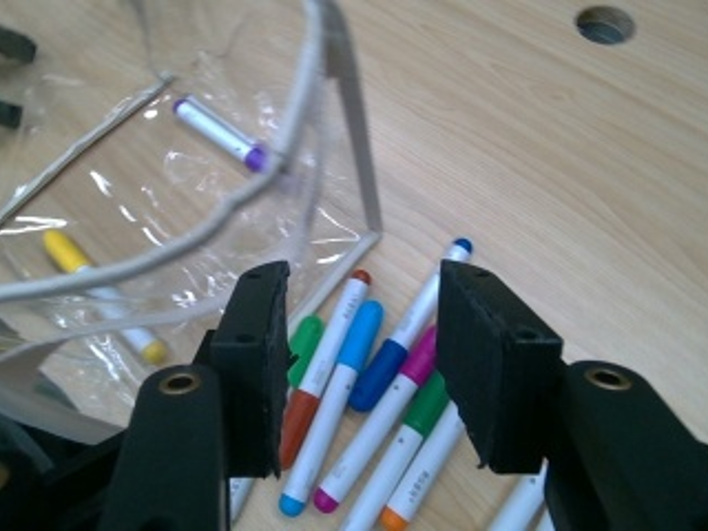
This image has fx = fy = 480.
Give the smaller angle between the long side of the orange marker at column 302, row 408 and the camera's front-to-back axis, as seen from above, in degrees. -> 23
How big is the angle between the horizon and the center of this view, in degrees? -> 65
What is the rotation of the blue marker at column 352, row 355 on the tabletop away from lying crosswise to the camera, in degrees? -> 67
